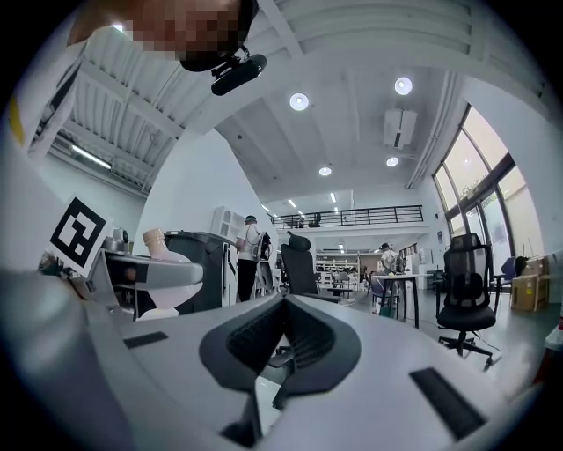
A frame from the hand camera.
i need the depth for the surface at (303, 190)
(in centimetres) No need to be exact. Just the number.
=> 671
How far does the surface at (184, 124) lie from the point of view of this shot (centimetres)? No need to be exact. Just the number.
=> 141
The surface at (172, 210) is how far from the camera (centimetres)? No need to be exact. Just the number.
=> 124
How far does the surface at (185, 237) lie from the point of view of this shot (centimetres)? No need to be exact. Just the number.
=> 100
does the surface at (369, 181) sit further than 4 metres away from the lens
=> yep
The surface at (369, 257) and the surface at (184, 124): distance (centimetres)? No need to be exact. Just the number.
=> 779
